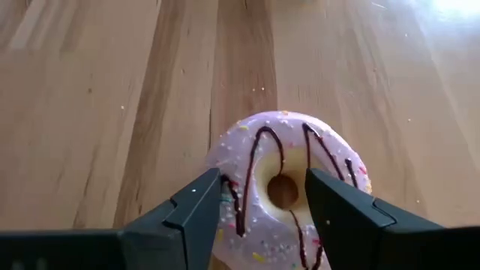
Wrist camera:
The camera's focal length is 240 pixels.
State the distance between the gripper fingertips and the pink-iced donut at pixel (x=285, y=187). Write numbers in words. one centimetre
